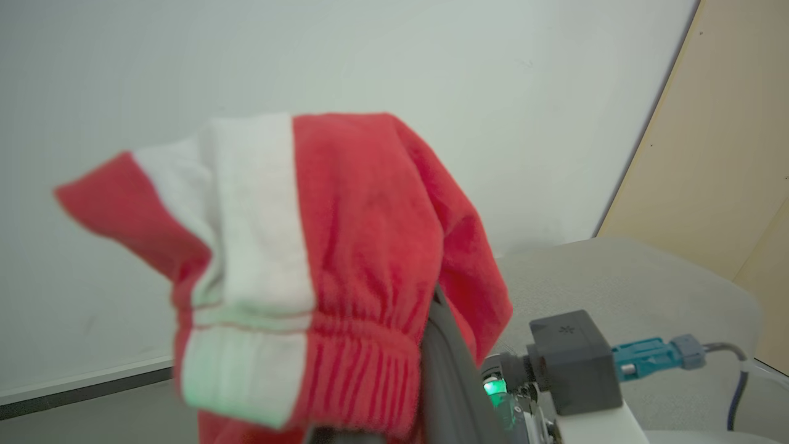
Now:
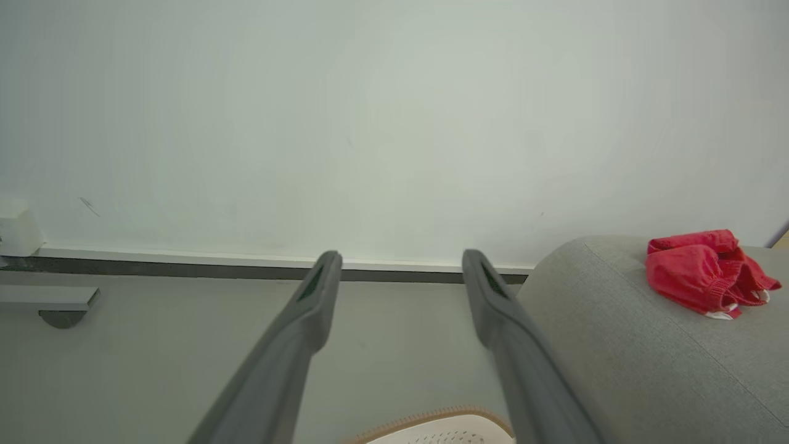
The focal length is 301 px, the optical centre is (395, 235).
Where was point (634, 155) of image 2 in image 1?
[470, 195]
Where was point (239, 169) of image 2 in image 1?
[92, 291]
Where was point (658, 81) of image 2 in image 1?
[471, 140]
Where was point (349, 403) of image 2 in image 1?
out of view
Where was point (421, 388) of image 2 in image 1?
out of view
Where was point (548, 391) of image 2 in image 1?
on the gripper
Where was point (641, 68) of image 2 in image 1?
[455, 134]
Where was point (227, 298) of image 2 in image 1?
[105, 424]
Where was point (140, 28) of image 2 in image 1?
out of view
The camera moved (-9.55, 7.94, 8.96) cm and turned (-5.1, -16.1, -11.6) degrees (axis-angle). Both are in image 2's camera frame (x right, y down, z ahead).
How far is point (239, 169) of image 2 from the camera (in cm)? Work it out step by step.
Same point in image 1: (92, 291)
Lens distortion: too large to triangulate
Depth by eye ~ 57.9 cm
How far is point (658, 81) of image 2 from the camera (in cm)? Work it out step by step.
Same point in image 1: (471, 140)
Lens distortion: too large to triangulate
Depth by eye ~ 66.2 cm
